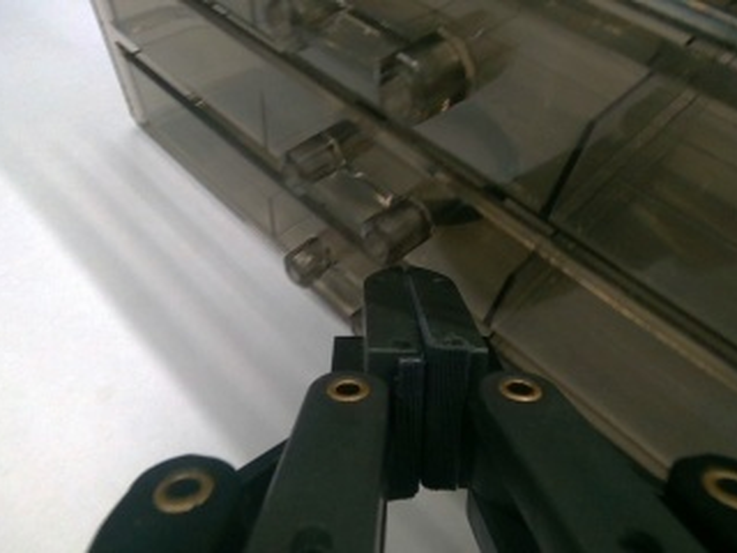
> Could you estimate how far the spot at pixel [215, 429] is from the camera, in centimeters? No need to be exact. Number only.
13
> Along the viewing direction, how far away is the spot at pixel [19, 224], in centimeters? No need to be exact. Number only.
16
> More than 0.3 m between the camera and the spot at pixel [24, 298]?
Nope
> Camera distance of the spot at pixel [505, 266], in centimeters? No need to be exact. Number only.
9
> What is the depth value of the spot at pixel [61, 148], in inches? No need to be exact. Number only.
7
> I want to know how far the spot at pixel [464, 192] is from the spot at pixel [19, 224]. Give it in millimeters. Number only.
147
